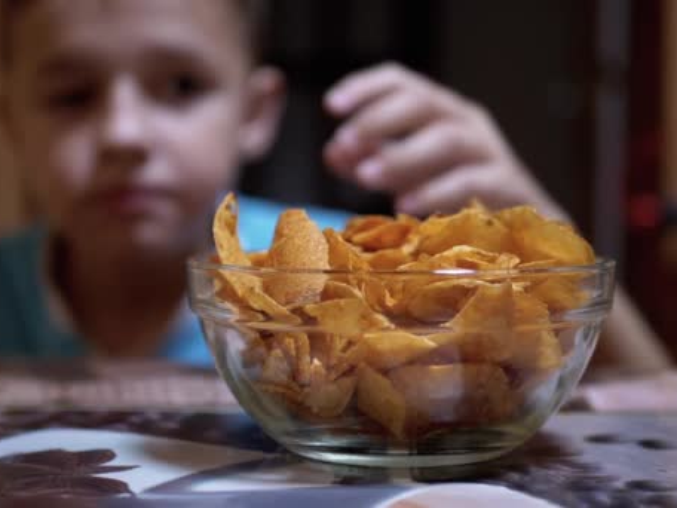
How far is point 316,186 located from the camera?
3.40 m

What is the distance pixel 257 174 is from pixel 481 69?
0.90 meters

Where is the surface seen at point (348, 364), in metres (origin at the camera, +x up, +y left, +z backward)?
(-0.05, 0.00, -0.38)

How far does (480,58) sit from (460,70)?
0.08m

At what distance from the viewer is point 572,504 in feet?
1.21

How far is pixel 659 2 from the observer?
1.87 metres

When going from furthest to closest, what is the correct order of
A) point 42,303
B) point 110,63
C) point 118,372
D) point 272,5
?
1. point 272,5
2. point 42,303
3. point 110,63
4. point 118,372

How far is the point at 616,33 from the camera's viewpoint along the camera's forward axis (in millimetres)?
2537

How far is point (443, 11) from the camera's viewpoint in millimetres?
3283

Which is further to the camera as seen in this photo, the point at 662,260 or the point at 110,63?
the point at 662,260

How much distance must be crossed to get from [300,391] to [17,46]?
0.90m

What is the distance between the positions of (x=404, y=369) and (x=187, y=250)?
87 cm

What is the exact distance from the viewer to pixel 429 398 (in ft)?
1.25

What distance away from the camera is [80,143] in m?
1.02

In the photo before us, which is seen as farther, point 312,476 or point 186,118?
point 186,118

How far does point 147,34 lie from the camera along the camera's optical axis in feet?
3.34

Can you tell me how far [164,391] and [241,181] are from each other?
9.16 ft

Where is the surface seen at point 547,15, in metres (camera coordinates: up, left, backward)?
(0.80, -0.70, -3.07)

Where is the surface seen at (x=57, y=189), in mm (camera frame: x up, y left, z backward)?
(76, 331, -1074)

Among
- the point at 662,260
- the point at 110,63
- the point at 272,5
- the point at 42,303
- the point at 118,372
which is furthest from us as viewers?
the point at 272,5

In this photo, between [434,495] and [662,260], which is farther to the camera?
[662,260]

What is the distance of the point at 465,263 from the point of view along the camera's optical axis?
1.32 ft

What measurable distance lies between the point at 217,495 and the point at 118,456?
3.2 inches
